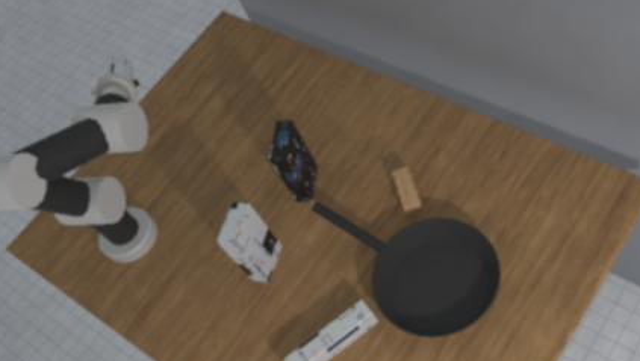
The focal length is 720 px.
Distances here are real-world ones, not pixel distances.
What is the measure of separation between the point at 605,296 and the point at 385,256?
829 millimetres

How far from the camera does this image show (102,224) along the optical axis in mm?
1492

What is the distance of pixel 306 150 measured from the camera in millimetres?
1498

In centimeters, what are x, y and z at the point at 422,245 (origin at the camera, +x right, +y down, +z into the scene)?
(20.0, 12.7, 138.1)

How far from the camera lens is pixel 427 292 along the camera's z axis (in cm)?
132.6

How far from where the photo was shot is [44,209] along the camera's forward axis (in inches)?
52.92

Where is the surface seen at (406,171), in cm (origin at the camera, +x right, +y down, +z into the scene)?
(17.5, -1.8, 144.7)

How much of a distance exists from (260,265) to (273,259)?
5.0cm

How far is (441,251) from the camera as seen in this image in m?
1.362

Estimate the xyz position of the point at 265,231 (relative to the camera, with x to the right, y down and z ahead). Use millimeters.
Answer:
(-104, 101, 1412)

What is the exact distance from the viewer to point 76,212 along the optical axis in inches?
55.72

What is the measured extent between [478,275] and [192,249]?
0.610 metres

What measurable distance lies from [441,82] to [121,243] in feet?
2.586

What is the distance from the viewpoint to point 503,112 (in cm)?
158.0

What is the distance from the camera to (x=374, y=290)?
131.7 centimetres

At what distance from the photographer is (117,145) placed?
53.94 inches
